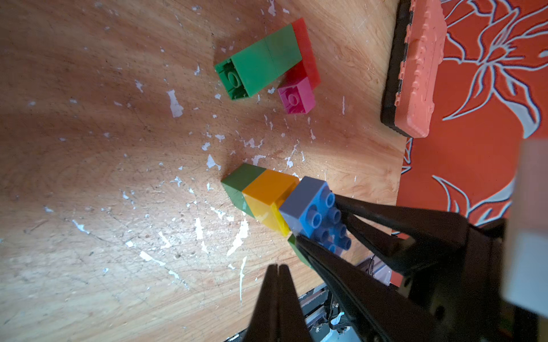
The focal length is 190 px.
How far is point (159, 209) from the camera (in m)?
0.152
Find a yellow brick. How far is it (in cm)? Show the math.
Location: (267, 193)
Edges: (263, 223), (273, 171)
Size in pixels = sqrt((273 - 263)^2 + (223 - 171)^2) = 53 px
Physical size ≈ 4.2 cm
Distance from the camera = focal length * physical size / size in pixels = 190 * 4.2 / 53 = 15.1 cm
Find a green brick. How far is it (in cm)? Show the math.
Location: (246, 173)
Edges: (236, 206), (246, 163)
Size in pixels = sqrt((246 - 236)^2 + (206 - 163)^2) = 44 px
Physical size ≈ 4.1 cm
Distance from the camera = focal length * physical size / size in pixels = 190 * 4.1 / 44 = 17.7 cm
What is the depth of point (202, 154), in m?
0.170
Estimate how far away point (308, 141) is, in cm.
26.5
